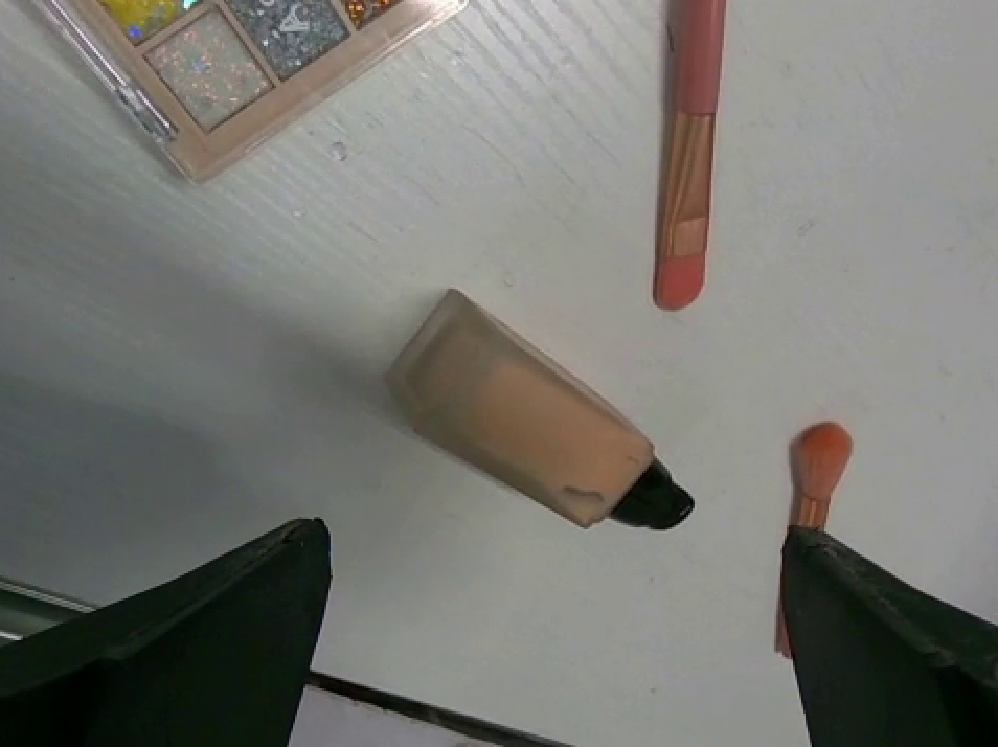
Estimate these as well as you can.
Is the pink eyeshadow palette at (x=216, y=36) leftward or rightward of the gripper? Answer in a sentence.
The lateral correction needed for the pink eyeshadow palette at (x=216, y=36) is to the left.
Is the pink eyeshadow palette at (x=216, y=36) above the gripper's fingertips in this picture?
Yes.
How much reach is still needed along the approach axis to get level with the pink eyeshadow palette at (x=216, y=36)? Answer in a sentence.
Counting only the direction the gripper points, the pink eyeshadow palette at (x=216, y=36) is ahead of the jaw tips by 87 millimeters.
